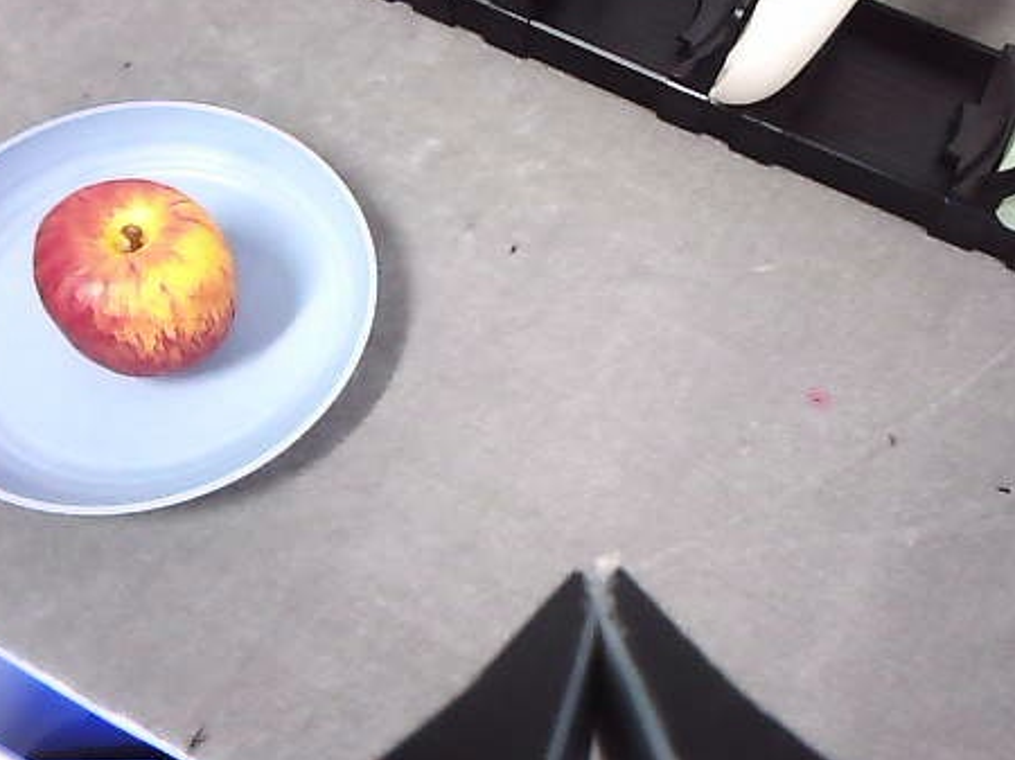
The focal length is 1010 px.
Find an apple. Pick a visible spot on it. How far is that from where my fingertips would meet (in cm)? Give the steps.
Where the fingertips would meet: pixel (601, 596), depth ≈ 13.4 cm
Apple: pixel (129, 255), depth ≈ 37.7 cm
Forward = object depth - fingertip depth = 37.7 - 13.4 = 24.3 cm
Right of the fingertips ≈ -17.4 cm
Down from the fingertips ≈ -7.9 cm
Straight-line distance = √(forward² + right² + down²) = √(24.3² + (-17.4)² + (-7.9)²) = 30.9 cm
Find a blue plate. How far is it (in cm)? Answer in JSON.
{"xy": [39, 427], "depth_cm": 42.2}
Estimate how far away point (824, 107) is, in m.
0.529
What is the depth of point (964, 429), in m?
0.466
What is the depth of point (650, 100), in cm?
51.7
